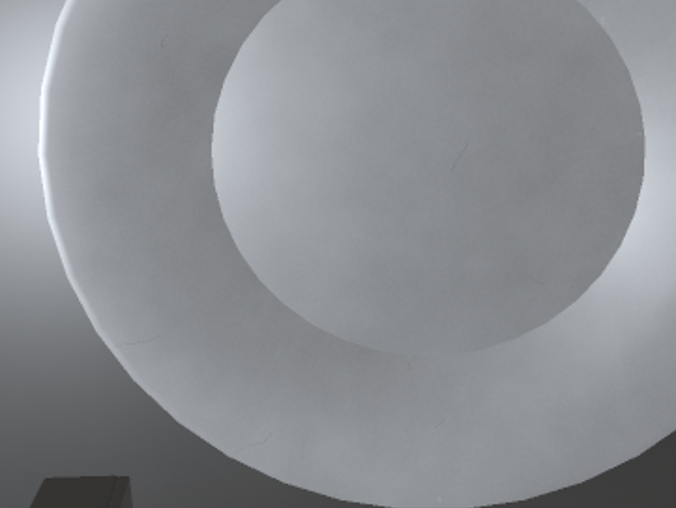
Q: Check whether the distance from the camera to the surface at x=90, y=426 exceeds 70 centimeters. (yes/no)
A: No
Q: What depth does the camera see the plate @ x=433, y=135 at? (in cm) Round it.
A: 36
Q: How far back from the lens is the surface at x=367, y=224? (in cm) Round it.
A: 37
